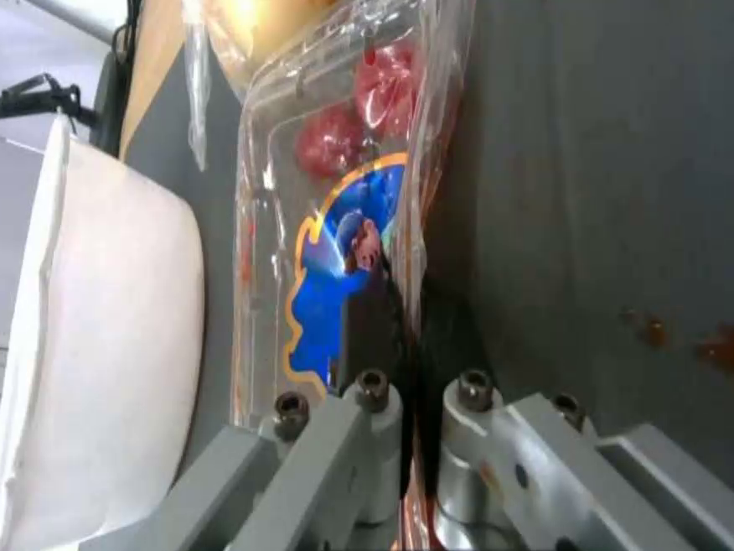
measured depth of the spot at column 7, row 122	91.2cm
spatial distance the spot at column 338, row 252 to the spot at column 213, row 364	14.4cm
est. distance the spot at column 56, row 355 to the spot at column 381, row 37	18.9cm
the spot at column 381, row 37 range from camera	14.8cm
